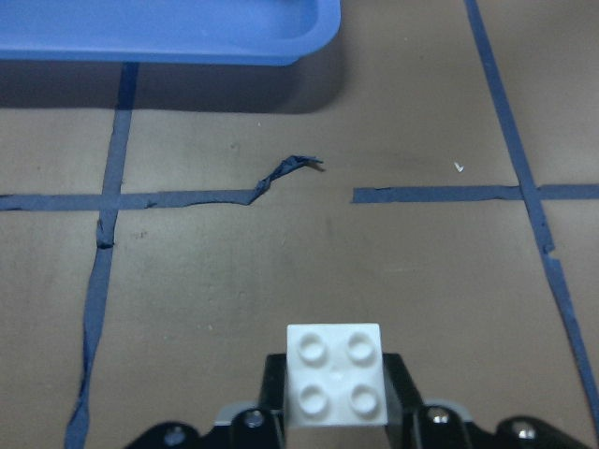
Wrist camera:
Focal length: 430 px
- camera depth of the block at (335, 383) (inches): 5
